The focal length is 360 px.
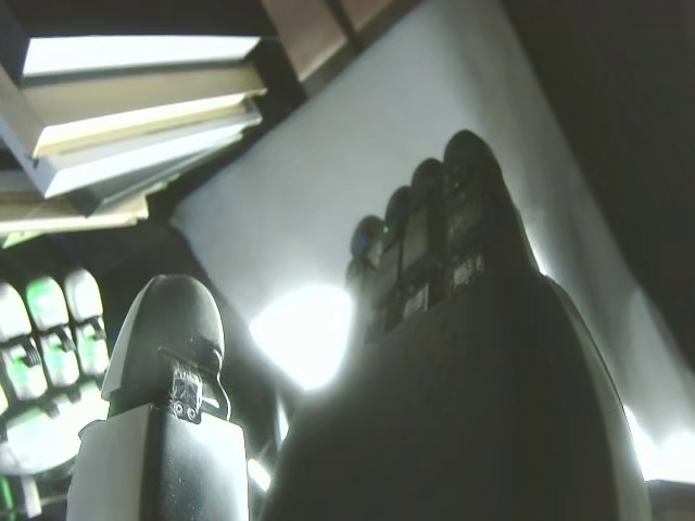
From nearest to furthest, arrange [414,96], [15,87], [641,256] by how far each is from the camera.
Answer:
[15,87] < [414,96] < [641,256]

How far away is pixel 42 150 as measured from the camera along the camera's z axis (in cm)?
17.3

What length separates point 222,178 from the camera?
0.49 meters

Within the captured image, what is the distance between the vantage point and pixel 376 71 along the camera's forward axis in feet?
1.06

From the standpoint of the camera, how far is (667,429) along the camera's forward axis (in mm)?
539

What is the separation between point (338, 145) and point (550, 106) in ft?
0.73

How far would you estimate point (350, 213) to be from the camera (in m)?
0.42

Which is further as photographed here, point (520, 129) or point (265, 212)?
point (265, 212)

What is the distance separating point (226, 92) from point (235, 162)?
0.777ft

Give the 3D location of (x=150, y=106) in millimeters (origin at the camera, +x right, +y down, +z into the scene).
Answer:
(-122, -94, 196)

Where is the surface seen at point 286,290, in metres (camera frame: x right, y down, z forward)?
(-0.129, 0.020, 0.536)

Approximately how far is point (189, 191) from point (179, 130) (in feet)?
1.08

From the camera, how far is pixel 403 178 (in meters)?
0.36

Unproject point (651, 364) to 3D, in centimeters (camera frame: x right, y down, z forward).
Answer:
(40.0, 12.5, 50.8)

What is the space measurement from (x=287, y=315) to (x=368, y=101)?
34.8 centimetres

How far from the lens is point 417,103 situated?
321mm

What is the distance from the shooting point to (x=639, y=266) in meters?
0.47

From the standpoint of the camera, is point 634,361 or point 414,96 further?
point 634,361

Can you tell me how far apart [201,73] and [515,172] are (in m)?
0.26

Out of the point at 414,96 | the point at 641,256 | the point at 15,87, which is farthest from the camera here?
the point at 641,256

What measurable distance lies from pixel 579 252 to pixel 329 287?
1.024 feet

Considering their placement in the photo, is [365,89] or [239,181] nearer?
[365,89]

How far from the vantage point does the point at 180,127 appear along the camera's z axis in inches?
9.37
